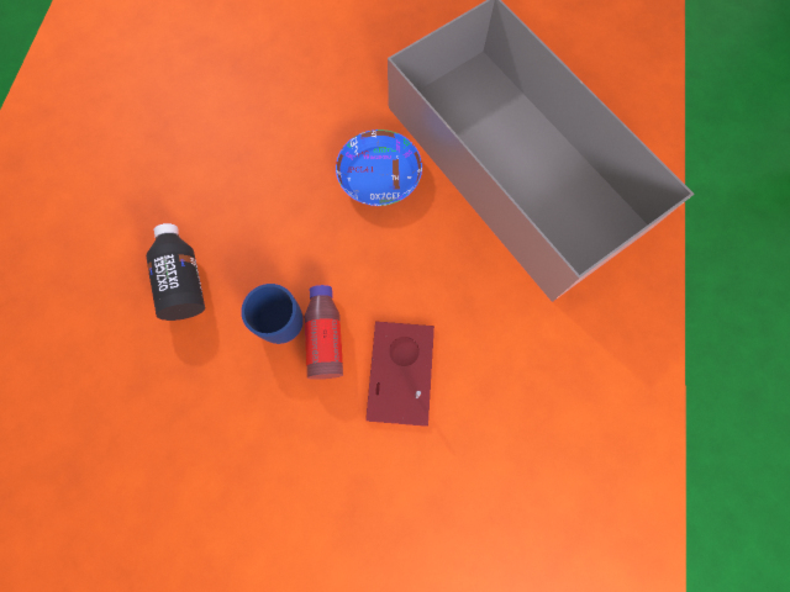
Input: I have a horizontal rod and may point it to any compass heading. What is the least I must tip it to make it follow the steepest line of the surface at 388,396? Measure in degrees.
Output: 0
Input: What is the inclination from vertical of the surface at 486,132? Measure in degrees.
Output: 90
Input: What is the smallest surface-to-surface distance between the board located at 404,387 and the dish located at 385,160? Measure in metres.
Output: 0.162
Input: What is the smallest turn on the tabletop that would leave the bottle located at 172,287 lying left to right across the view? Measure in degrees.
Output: 73
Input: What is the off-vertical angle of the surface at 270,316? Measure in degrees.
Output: 90
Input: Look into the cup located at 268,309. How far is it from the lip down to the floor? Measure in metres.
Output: 0.058
